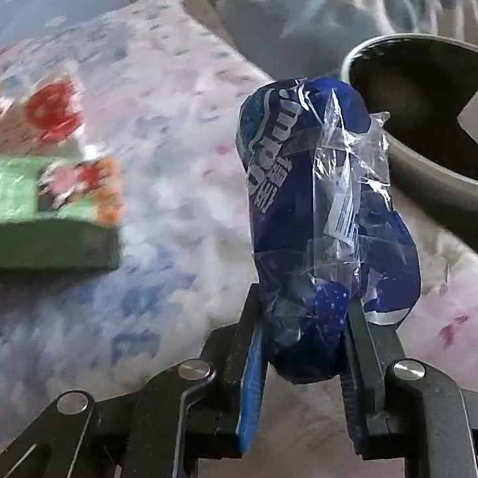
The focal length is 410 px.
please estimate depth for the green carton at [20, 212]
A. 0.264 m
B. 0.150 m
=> B
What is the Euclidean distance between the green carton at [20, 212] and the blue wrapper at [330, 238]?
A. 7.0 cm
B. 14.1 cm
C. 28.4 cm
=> B
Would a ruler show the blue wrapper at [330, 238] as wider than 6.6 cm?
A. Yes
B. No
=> B
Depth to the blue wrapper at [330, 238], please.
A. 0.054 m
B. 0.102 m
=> B
